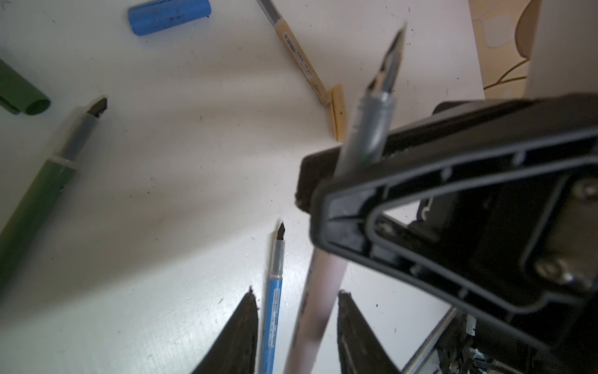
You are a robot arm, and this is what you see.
Question: depth from camera for the surface at column 427, row 342
Give it in inches.
Answer: 11.5 inches

Question: depth from camera for the surface at column 315, row 41
Give it in inches.
Answer: 8.8 inches

Question: depth from camera for the surface at column 160, row 35
Give it in inches.
Answer: 5.9 inches

Question: depth from camera for the surface at column 170, row 286
Give it in inches.
Answer: 5.7 inches

Question: depth from camera for the surface at column 186, row 11
Give it in inches.
Answer: 5.9 inches

